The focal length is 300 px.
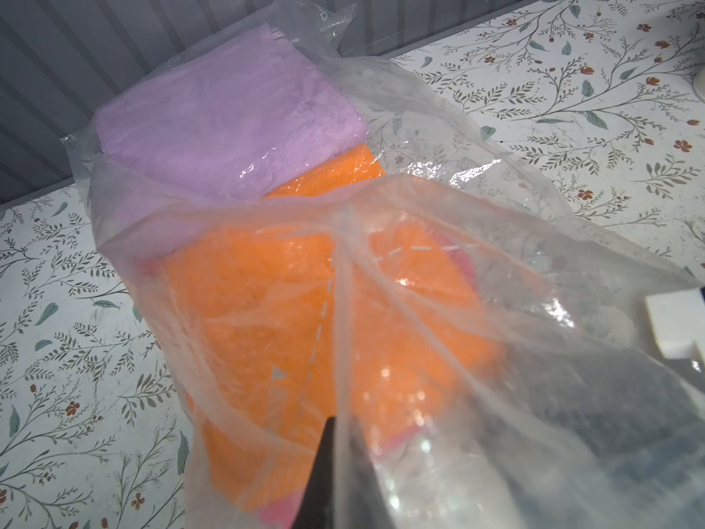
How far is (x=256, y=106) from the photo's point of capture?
12.29 inches

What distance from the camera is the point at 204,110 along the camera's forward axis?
12.42 inches

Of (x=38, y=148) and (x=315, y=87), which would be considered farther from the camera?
(x=38, y=148)

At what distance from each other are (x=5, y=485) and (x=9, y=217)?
371 millimetres

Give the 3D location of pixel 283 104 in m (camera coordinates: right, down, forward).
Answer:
(-0.074, -0.161, 0.312)

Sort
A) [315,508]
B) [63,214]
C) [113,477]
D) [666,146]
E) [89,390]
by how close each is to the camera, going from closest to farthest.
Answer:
[315,508] → [113,477] → [89,390] → [666,146] → [63,214]

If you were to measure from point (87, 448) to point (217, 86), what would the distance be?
1.261 ft

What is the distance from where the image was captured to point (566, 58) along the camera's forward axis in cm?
42.8

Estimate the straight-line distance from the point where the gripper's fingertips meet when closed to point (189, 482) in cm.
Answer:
25.0

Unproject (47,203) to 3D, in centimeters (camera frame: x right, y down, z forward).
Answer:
(-48.1, -9.1, 44.3)

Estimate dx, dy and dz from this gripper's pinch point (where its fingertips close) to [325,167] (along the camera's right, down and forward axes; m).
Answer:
(-0.022, -0.136, 0.184)

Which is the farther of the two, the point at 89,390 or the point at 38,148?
the point at 38,148

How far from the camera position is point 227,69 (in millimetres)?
340

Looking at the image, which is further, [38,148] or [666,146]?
[38,148]

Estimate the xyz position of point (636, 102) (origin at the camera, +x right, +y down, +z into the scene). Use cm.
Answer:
(35.3, -18.9, 38.2)

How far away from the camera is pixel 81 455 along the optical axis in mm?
286

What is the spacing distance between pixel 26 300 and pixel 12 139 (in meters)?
0.236

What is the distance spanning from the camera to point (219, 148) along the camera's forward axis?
0.981 feet

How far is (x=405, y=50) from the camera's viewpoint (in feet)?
1.657

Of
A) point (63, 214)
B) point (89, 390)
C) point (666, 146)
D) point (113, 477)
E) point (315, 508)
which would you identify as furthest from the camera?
point (63, 214)

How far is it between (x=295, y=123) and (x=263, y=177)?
0.218 feet

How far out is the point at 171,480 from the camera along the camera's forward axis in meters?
0.269

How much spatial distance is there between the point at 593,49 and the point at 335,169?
43.4 centimetres

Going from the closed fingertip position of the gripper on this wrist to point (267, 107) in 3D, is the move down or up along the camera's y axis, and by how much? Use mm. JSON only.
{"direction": "up", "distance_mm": 207}

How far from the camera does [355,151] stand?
282mm

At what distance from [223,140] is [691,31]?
2.073ft

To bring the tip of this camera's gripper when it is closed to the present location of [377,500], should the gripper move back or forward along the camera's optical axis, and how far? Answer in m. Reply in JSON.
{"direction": "back", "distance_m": 0.030}
